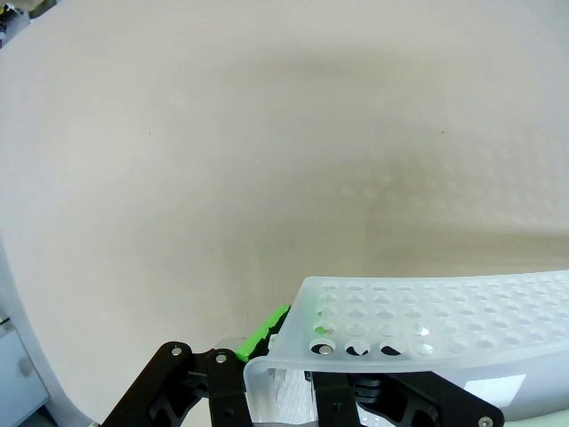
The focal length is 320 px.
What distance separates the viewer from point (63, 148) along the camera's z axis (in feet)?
0.763

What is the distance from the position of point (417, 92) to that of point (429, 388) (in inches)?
5.27

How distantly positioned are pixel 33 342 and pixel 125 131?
0.439 m

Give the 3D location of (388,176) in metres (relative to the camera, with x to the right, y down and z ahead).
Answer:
(0.055, -0.022, 0.163)

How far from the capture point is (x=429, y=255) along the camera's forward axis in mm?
167

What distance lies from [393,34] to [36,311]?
1.659 feet

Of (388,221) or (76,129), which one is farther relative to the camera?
(76,129)

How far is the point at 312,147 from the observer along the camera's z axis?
0.559 feet

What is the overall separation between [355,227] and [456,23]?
0.126 m

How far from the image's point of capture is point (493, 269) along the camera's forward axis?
0.516 feet

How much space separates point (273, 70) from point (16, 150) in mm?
307

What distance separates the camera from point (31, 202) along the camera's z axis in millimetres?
273

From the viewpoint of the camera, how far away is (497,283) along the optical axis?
0.404 feet

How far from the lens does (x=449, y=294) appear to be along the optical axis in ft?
0.390

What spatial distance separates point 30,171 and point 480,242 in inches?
15.51

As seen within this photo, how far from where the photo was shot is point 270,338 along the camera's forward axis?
0.109m

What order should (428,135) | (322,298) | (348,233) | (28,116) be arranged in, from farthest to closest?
(28,116)
(348,233)
(428,135)
(322,298)

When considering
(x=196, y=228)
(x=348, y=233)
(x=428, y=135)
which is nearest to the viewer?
(x=428, y=135)

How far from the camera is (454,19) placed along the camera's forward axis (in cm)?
12.6

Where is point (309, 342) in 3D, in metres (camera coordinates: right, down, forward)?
(0.008, 0.040, 0.099)

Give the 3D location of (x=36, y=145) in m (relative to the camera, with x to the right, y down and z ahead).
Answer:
(-0.244, -0.071, 0.246)

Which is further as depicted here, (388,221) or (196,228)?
(196,228)
